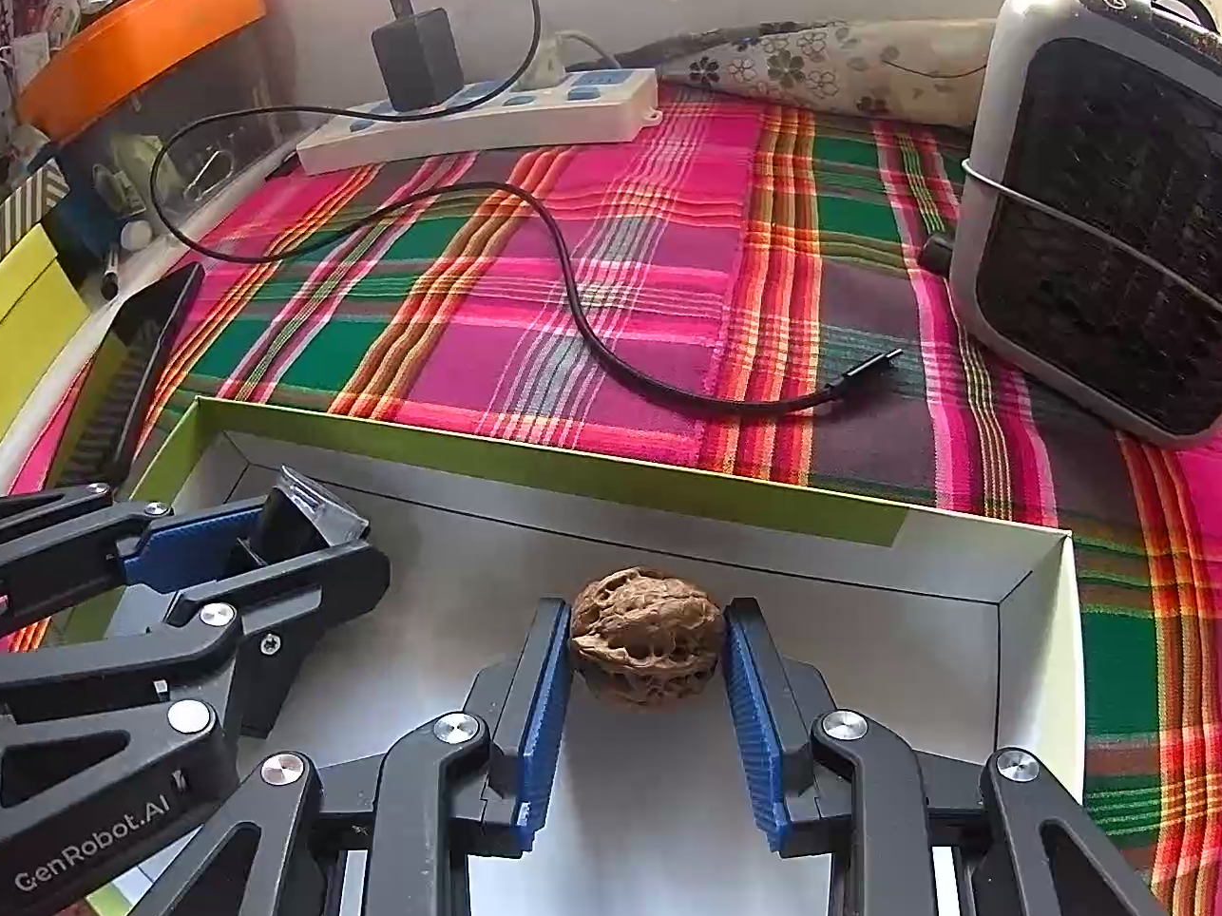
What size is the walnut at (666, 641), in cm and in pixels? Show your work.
Real size ≈ 2.9 cm
Edge pixels: (571, 624), (719, 651)
Apparent size = √((719 - 571)² + (651 - 624)²) = 150 px
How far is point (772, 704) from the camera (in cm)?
8.3
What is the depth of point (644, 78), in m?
0.293
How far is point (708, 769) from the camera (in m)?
0.110
